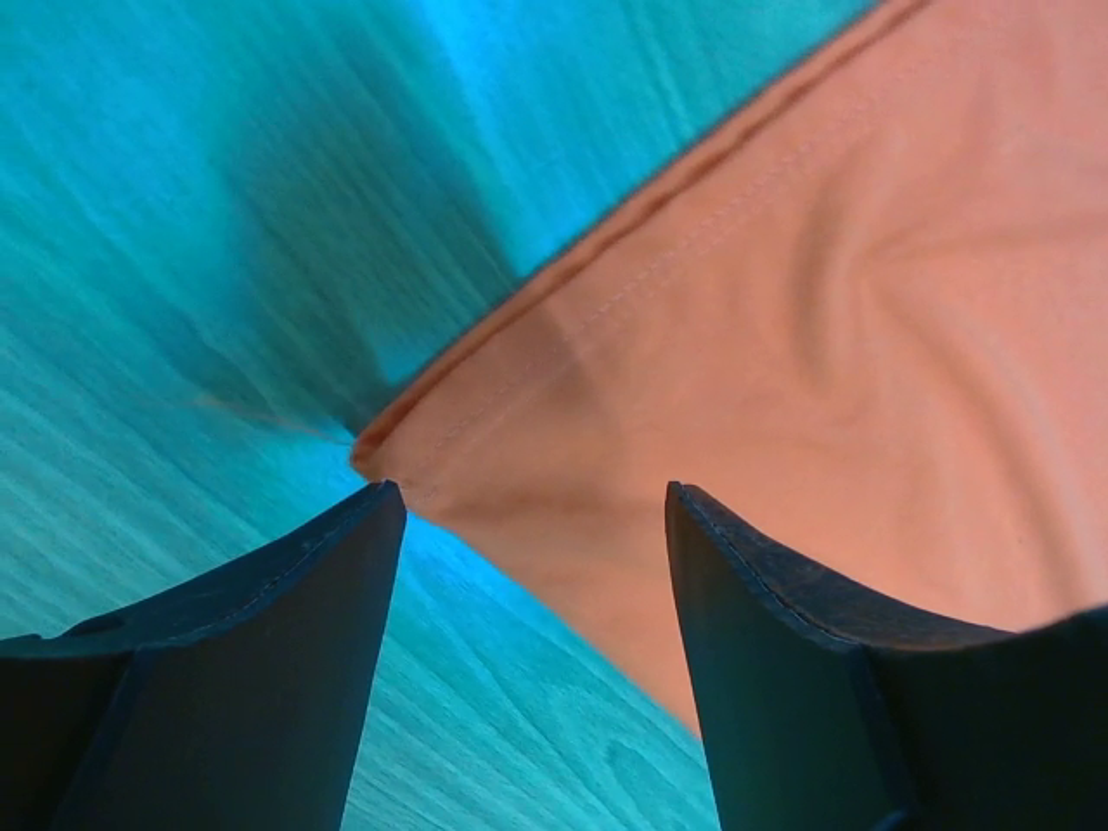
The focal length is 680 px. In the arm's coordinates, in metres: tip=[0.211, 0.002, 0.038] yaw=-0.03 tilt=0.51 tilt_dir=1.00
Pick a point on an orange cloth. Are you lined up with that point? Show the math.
Orange cloth: pixel (837, 324)
Spot straight below the gripper: (503, 438)
Gap right in the image: about 0.093 m
Gap up in the image: about 0.023 m
Image right, in the arm's axes = (cos(yaw), sin(yaw)) = (cos(-0.03), sin(-0.03)) = (1.000, -0.030)
Image up, in the arm's axes = (-sin(yaw), cos(yaw)) = (0.030, 1.000)
Move = gap right * image right + gap up * image up = 0.093 * (1.000, -0.030) + 0.023 * (0.030, 1.000) = (0.094, 0.020) m
Goal = tip + move = (0.211, 0.002) + (0.094, 0.020) = (0.305, 0.022) m
Distance to move = sqrt(0.094^2 + 0.020^2) = 0.096 m
Lined up (within 0.02 m)? 0.096 >= 0.02, so no
